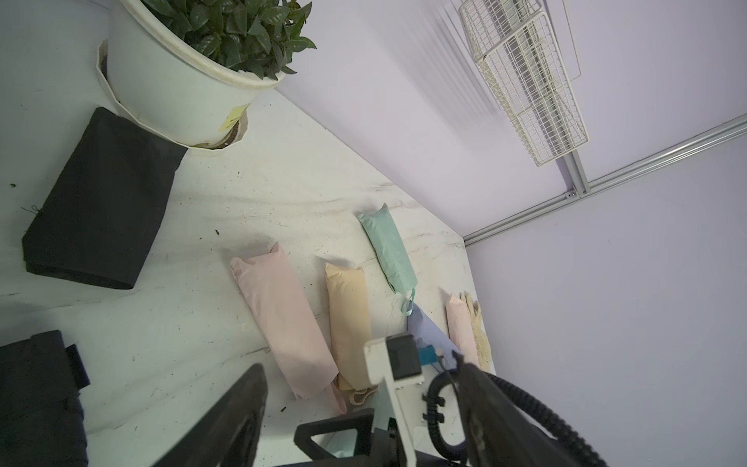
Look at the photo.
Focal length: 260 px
Lining up the fingers on the leafy plant near (245,34) means moving them 0.11 m left and 0.13 m up.
In the plane normal to the approach direction, the tool must move to align with the white pot near (180,93) by 0.19 m left and 0.08 m up.
Along where the gripper points, the separation between its tips and the white pot near (180,93) is 0.23 m.
